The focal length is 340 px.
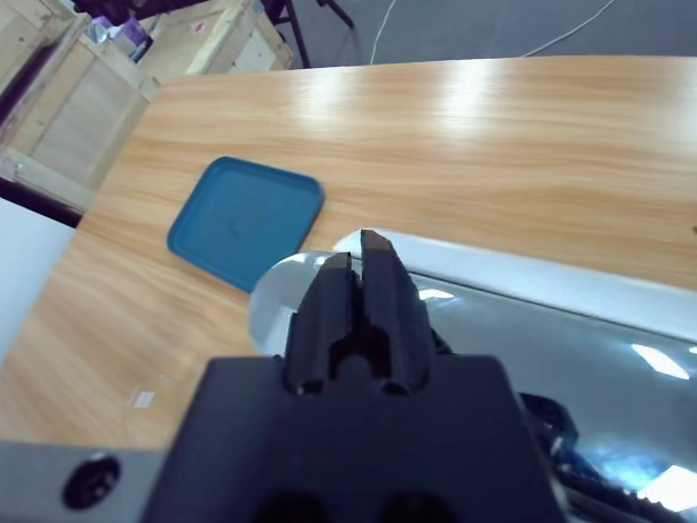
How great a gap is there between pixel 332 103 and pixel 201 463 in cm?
49.2

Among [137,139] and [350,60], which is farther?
[350,60]

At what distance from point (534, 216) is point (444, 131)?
14.1 centimetres

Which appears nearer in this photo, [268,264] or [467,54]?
[268,264]

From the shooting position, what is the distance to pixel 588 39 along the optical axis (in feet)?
3.888

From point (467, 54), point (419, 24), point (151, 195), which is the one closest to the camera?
point (151, 195)

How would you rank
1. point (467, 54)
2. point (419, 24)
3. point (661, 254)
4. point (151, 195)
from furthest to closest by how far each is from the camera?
point (419, 24)
point (467, 54)
point (151, 195)
point (661, 254)

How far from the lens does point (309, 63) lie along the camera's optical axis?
166.0 cm

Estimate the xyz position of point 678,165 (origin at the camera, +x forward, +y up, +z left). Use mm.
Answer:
(269, 79, -271)

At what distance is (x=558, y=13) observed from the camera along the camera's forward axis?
127.8 cm

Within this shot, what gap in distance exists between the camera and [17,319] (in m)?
0.656

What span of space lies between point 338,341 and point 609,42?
1.601 metres

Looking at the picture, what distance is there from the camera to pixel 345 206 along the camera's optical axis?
1.306 ft

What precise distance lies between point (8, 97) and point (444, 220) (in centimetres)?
106.4

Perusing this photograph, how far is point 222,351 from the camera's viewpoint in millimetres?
396

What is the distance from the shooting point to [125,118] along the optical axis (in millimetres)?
955

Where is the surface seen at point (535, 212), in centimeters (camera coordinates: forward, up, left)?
(30.4, 4.5, -17.0)

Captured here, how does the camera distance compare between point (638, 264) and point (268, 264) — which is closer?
point (638, 264)

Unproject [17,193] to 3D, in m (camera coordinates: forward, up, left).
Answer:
(0.818, 0.167, 0.805)

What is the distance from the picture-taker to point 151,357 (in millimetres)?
442

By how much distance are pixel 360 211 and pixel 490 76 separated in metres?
0.205

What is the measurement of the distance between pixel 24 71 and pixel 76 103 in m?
0.121

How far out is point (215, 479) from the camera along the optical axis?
1.66 inches
